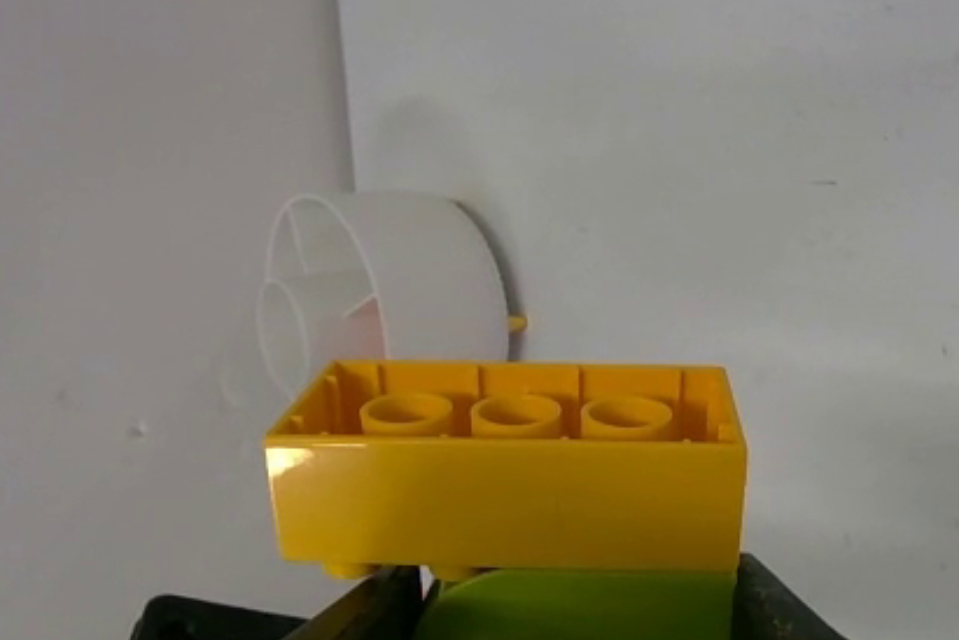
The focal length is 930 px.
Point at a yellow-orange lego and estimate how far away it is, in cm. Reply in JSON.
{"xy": [444, 465], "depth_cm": 12.0}
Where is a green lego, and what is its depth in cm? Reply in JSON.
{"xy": [526, 624], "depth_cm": 13.2}
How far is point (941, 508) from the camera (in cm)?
35.3
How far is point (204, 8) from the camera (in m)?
0.564
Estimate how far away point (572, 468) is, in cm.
11.9
